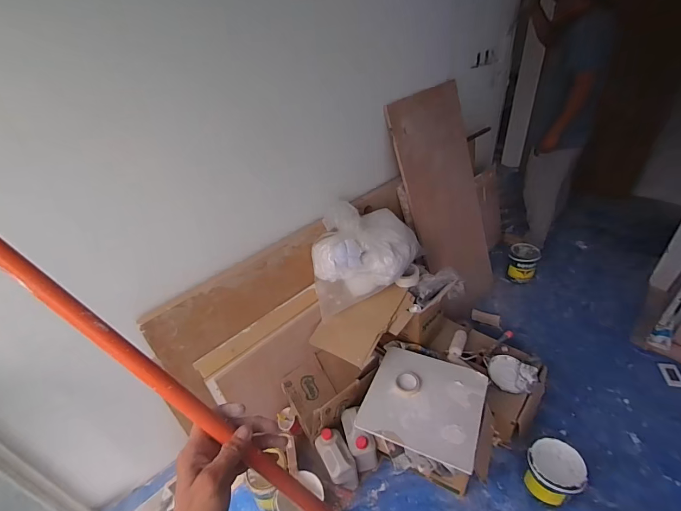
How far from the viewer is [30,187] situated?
1.008m

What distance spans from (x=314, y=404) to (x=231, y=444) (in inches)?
52.18

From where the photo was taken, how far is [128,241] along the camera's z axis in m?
1.287

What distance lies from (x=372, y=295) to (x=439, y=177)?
31.81 inches

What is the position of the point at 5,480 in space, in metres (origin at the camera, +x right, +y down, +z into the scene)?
(-0.996, 0.670, 1.012)

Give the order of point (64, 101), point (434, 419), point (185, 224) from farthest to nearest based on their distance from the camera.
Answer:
point (185, 224) → point (434, 419) → point (64, 101)

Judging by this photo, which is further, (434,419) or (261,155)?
(261,155)

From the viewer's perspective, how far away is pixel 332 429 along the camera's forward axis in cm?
144.8

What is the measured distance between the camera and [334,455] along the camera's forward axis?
52.14 inches

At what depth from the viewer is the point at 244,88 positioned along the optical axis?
1.476 m

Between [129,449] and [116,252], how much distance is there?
3.049 ft

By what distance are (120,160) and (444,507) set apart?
1.779 meters

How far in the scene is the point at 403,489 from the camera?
147.8cm

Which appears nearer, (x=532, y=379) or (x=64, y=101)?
(x=64, y=101)

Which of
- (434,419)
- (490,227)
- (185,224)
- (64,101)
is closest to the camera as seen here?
(64,101)

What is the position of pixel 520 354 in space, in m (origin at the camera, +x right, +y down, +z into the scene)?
(0.828, 0.457, 1.665)

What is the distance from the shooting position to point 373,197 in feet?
5.911

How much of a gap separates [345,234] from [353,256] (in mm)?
125

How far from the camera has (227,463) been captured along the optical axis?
1.132 feet

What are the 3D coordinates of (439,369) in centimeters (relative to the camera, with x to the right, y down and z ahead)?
(40.5, 46.9, 147.6)

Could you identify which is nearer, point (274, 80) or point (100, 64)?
point (100, 64)

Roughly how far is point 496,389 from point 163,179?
1.587 metres

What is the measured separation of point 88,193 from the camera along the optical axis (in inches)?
45.50
